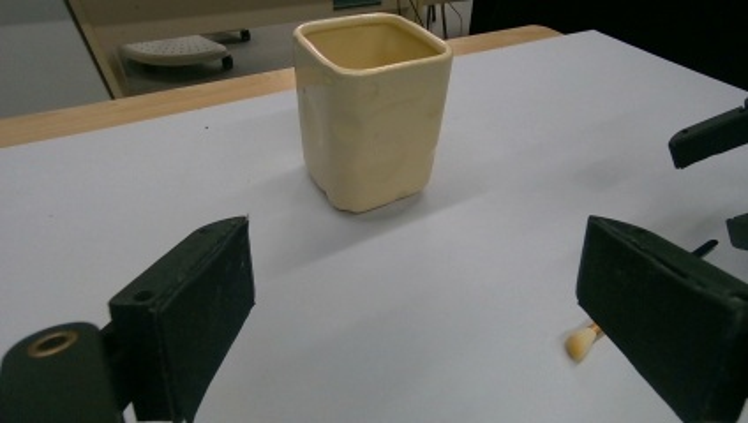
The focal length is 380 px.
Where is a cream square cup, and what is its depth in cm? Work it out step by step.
Position in the image: (351, 145)
Edges: (301, 118), (443, 105)
Apparent span = √((443 - 301)² + (118 - 105)²) = 143 px
True span ≈ 9.5 cm
Distance from the camera = focal length · true span / apparent span = 380 · 9.5 / 143 = 25.2 cm
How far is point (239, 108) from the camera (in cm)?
37.8
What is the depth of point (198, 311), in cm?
7.0
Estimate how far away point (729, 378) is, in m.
0.06
